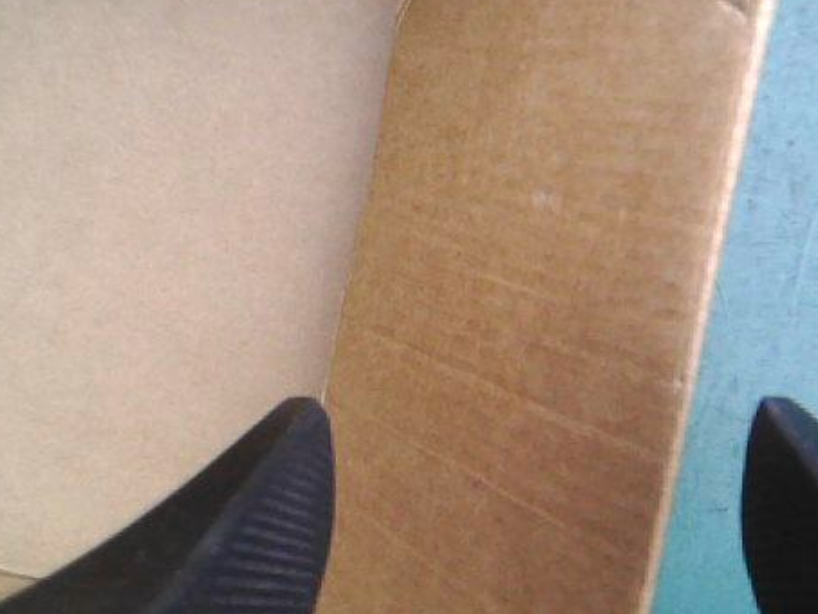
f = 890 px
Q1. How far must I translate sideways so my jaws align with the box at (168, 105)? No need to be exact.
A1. left: 4 inches

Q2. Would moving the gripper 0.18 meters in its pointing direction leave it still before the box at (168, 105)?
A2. no

